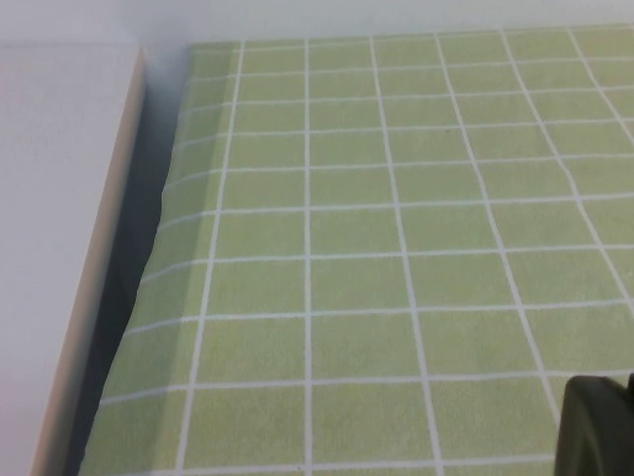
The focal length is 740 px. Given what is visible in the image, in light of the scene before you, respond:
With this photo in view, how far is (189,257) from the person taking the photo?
38.5 centimetres

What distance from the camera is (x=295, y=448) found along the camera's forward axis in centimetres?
29.1

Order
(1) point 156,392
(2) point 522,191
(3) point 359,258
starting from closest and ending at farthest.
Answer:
(1) point 156,392, (3) point 359,258, (2) point 522,191

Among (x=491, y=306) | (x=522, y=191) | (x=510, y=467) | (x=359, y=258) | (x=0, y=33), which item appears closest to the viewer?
(x=510, y=467)

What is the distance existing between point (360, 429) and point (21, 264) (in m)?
0.20

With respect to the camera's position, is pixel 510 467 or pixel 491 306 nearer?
pixel 510 467

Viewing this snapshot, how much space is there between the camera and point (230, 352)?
0.33 meters

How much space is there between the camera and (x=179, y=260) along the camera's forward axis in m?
0.38

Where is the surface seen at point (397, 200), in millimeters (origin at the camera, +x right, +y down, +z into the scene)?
(45, -21, 417)

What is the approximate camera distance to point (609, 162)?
17.29 inches

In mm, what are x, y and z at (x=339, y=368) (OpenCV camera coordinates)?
(10, 57, 322)

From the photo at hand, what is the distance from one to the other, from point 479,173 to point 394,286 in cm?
11.2

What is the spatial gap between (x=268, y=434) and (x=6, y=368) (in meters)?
0.12

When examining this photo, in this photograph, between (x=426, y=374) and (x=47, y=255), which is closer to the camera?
(x=426, y=374)

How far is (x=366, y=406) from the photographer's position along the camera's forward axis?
0.31 meters

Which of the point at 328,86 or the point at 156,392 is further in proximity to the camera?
the point at 328,86

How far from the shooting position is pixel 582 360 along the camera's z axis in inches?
12.66

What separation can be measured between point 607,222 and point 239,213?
0.20 m

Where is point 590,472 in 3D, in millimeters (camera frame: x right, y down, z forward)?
(35, 30, 94)

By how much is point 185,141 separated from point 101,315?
127 mm

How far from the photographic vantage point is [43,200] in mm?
429

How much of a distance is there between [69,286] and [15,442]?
91mm

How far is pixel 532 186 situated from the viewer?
0.42m
